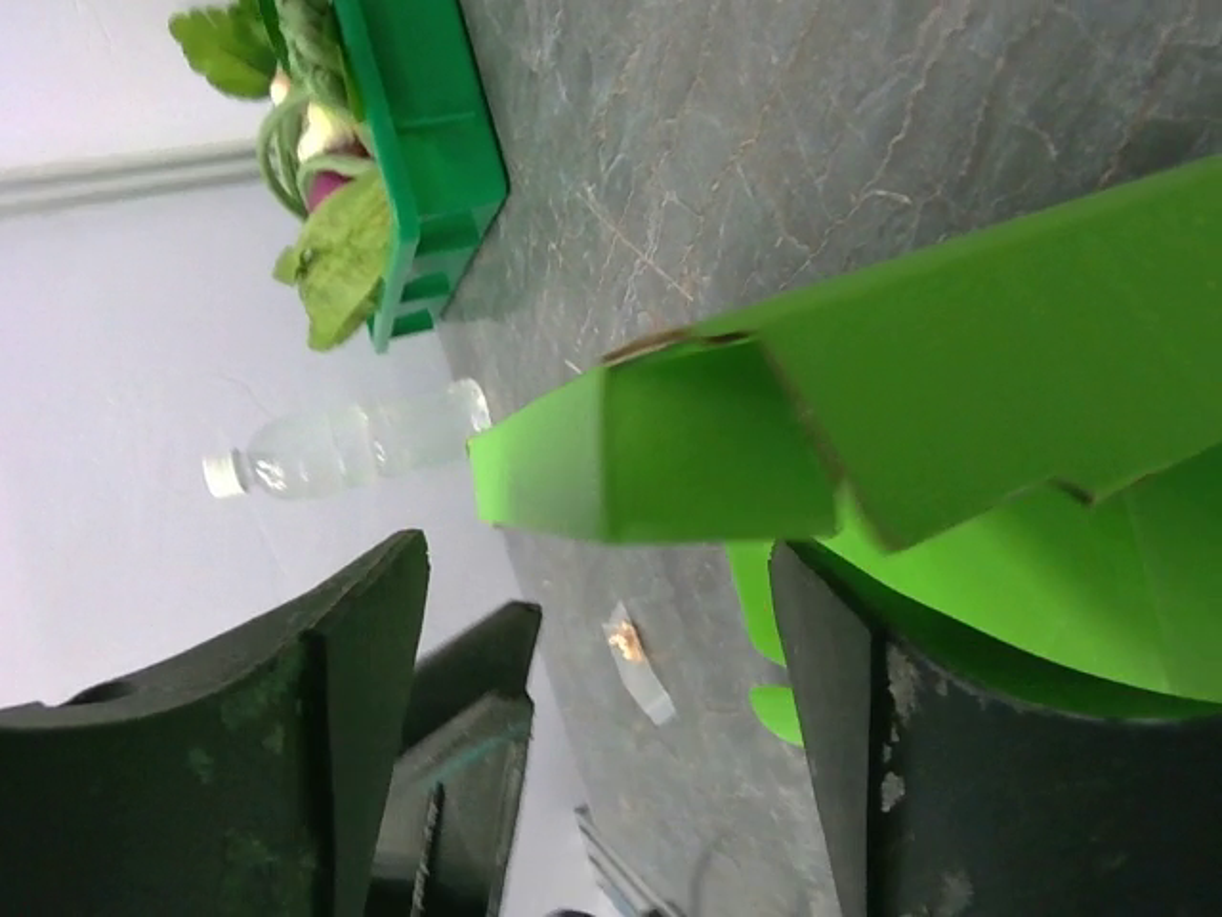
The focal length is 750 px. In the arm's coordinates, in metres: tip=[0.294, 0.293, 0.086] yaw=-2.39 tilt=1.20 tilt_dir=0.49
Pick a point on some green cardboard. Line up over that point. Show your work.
Green cardboard: at (990, 402)
Going straight down, the gripper lands at: (886, 465)
Offset right in the picture ≈ 0.064 m
Offset up in the picture ≈ 0.068 m
Picture right, in the arm's axes = (cos(yaw), sin(yaw)) = (cos(-2.39), sin(-2.39)) = (-0.731, -0.683)
Picture up, in the arm's axes = (-sin(yaw), cos(yaw)) = (0.683, -0.731)
Move = offset right * picture right + offset up * picture up = 0.064 * (-0.731, -0.683) + 0.068 * (0.683, -0.731) = (0.000, -0.093) m
New position = tip + move = (0.294, 0.293) + (0.000, -0.093) = (0.294, 0.200) m
Length of the move = sqrt(0.000^2 + (-0.093)^2) = 0.093 m
Lined up to begin with (within 0.02 m)? 0.093 >= 0.02, so no
